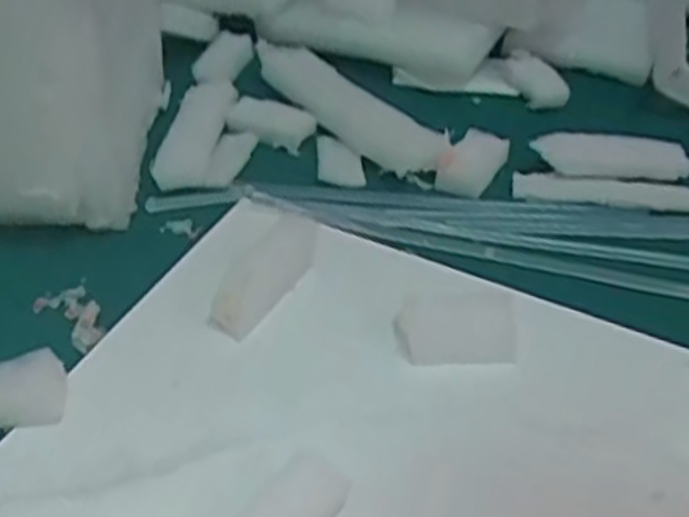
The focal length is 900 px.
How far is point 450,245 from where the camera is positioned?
1.811 ft

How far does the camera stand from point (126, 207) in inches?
21.93

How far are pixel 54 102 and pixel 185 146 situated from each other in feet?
0.485

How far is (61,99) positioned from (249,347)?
0.160m

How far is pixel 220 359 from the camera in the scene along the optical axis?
18.42 inches

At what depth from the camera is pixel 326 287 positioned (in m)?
0.506

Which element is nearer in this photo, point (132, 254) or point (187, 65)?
point (132, 254)

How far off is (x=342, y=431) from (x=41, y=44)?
0.781 feet

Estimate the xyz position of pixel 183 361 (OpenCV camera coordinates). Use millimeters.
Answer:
(-83, 53, 466)

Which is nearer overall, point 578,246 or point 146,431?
point 146,431

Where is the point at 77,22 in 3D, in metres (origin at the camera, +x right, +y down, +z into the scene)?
(-0.132, -0.117, 0.447)

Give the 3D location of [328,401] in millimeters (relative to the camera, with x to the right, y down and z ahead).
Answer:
(-8, 71, 449)

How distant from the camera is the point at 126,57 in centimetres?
58.4

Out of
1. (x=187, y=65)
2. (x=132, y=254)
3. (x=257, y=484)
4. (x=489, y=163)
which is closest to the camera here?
(x=257, y=484)

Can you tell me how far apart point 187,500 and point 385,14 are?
43.3cm

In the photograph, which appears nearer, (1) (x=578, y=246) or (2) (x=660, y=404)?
(2) (x=660, y=404)

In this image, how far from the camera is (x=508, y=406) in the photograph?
1.468ft

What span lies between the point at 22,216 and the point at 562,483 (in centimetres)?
33.9

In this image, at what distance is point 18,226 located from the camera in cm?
54.7

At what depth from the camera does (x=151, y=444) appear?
0.424 metres

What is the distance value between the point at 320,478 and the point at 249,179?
9.41 inches

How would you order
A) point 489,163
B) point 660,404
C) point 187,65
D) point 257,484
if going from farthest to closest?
point 187,65, point 489,163, point 660,404, point 257,484

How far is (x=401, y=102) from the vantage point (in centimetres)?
62.8
